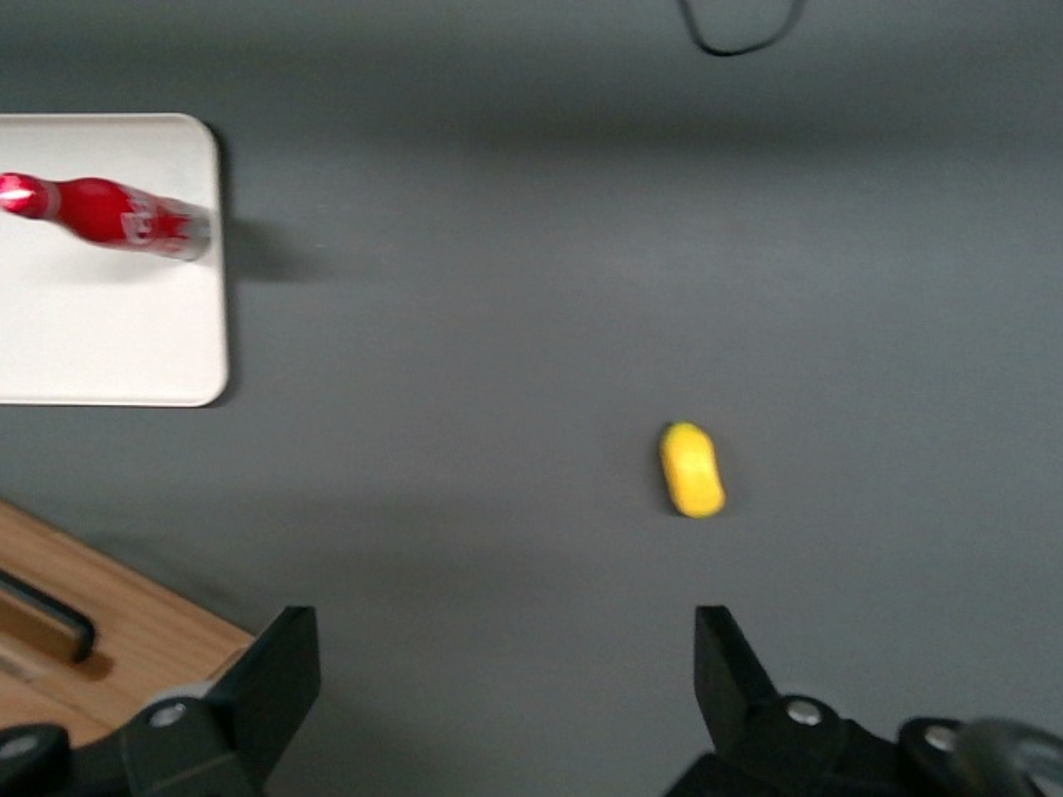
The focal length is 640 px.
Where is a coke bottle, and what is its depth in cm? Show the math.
Pixel: (108, 215)
Endpoints: (94, 243), (112, 181)
Size in the image = sqrt((112 - 94)^2 + (243 - 181)^2) = 65 px
Actual size: about 5.0 cm
Depth = focal length * actual size / size in the image = 640 * 5.0 / 65 = 49.2 cm
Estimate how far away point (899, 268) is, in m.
0.567
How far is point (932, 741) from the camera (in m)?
0.087
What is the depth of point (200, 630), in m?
0.604
